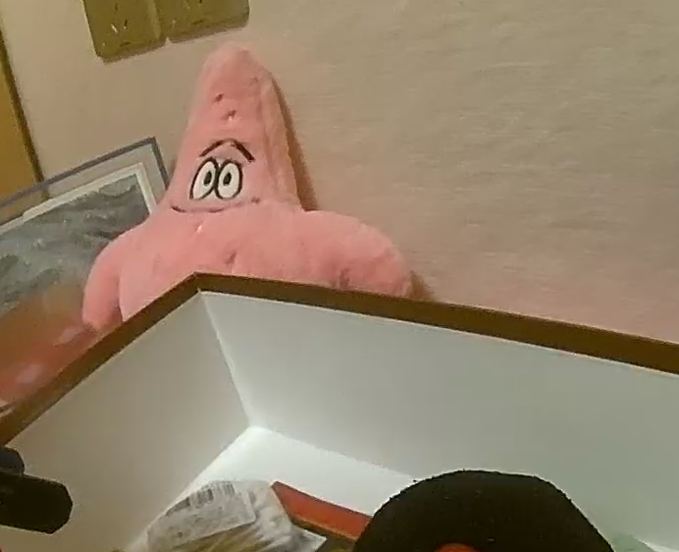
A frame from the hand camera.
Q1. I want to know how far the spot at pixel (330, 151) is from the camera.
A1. 53.1 cm

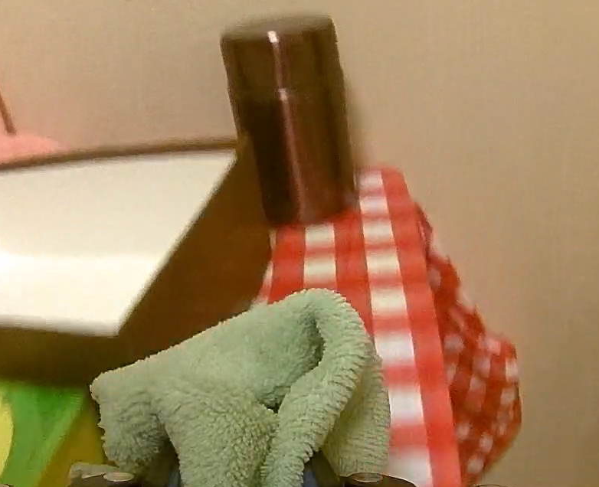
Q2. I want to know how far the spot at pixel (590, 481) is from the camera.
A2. 94.7 cm

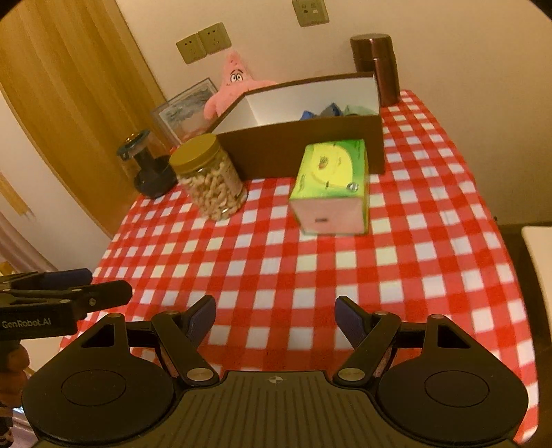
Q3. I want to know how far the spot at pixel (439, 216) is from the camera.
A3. 32.6 cm

